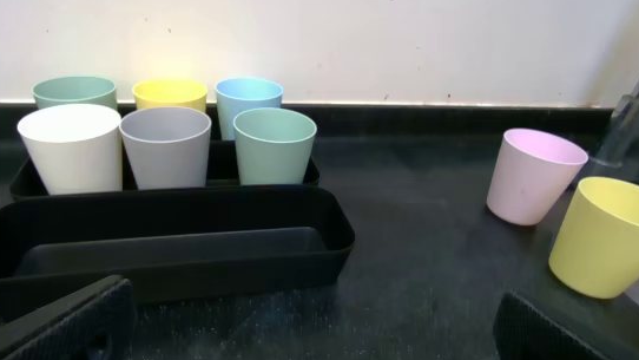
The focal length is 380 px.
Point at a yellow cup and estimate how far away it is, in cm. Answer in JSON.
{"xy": [618, 236], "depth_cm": 28.4}
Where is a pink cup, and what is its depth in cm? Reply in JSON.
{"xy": [542, 159], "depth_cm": 35.4}
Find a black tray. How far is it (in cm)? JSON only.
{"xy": [270, 242], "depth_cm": 34.1}
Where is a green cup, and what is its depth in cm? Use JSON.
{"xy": [81, 89], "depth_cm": 41.8}
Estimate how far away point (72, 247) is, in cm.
31.2
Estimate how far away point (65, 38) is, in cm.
42.5
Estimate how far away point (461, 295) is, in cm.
30.9
